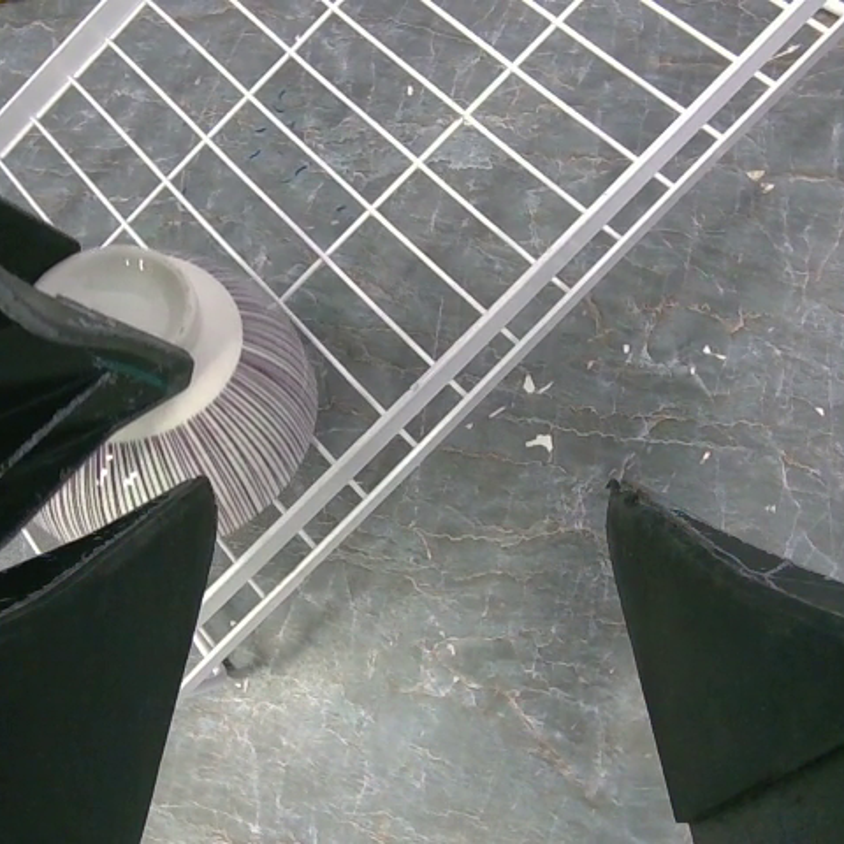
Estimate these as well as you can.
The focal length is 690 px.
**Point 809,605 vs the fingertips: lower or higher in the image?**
lower

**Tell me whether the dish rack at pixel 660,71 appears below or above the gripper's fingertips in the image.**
above

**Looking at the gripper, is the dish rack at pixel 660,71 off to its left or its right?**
right

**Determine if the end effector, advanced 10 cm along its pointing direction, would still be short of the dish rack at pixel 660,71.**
yes

